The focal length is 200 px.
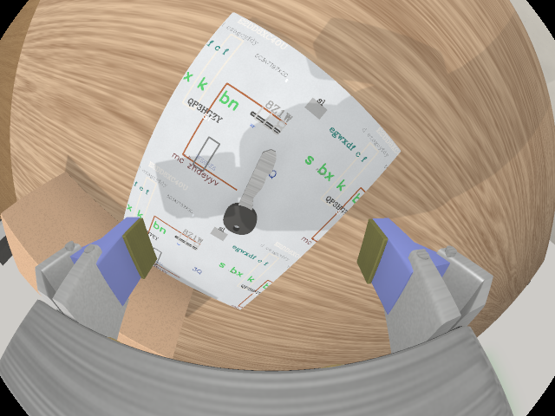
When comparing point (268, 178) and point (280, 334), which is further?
point (280, 334)

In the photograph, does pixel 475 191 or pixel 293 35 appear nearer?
pixel 293 35

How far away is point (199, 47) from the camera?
0.280 feet

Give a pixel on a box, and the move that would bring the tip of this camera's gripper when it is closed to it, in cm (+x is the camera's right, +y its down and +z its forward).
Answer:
(84, 226), offset (-13.9, 0.0, 2.4)

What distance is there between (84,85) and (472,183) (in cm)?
34.7

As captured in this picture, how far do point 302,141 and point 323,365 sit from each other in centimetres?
39.9

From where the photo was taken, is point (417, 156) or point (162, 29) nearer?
point (162, 29)

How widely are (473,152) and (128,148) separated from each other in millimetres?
281

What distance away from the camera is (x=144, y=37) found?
76 millimetres

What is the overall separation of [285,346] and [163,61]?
33.5cm

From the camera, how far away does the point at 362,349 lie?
0.275 meters

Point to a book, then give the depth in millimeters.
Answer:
(224, 149), 97 millimeters

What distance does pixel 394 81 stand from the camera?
9.6 centimetres

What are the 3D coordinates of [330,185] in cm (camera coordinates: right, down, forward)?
(2.9, -1.2, 10.8)

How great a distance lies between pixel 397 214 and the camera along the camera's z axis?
0.468ft

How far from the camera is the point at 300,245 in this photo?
0.126m

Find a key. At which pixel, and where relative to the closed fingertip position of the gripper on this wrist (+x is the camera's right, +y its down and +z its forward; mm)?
(244, 208), offset (-7, -14, 27)

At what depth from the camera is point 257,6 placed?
0.245 feet

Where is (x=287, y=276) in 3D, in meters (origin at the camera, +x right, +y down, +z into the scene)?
(0.009, 0.059, 0.168)

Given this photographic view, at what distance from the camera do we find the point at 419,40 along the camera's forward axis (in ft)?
0.259
